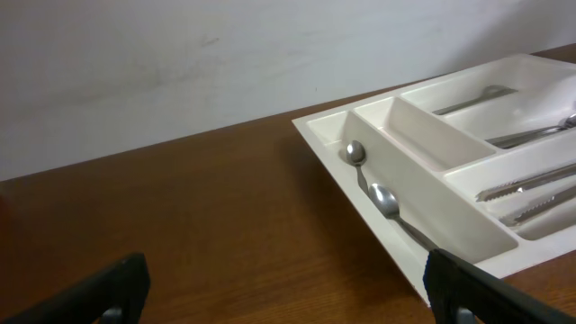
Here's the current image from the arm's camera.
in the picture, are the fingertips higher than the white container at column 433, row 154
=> no
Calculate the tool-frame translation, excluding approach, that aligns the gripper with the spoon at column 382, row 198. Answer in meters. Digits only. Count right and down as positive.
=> 0.106, 0.108
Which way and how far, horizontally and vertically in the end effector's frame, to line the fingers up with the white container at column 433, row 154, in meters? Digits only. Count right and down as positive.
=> 0.198, 0.093
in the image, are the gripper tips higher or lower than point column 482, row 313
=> higher
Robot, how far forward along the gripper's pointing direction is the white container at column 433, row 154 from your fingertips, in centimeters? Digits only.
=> 29.4
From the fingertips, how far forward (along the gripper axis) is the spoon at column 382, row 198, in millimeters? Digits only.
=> 206
